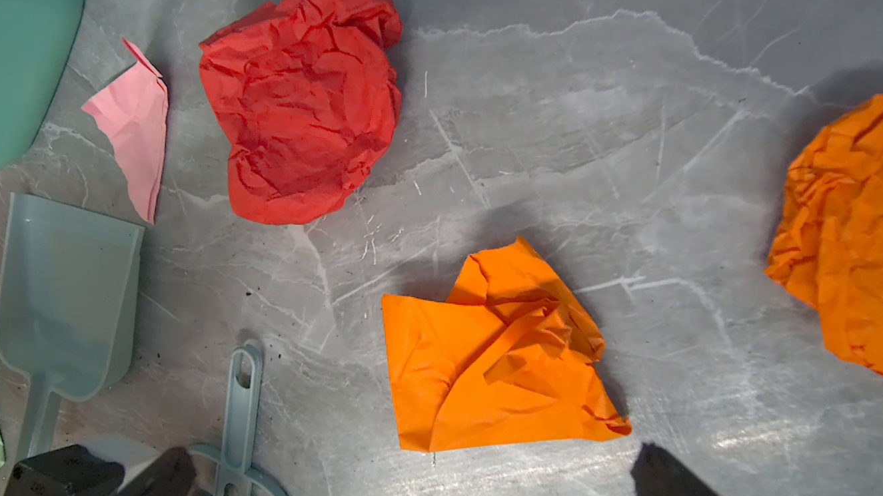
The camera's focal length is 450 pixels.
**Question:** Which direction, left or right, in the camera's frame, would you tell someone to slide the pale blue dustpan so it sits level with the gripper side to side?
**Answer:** Right.

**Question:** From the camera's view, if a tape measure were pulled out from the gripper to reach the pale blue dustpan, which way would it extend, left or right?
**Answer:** Left.

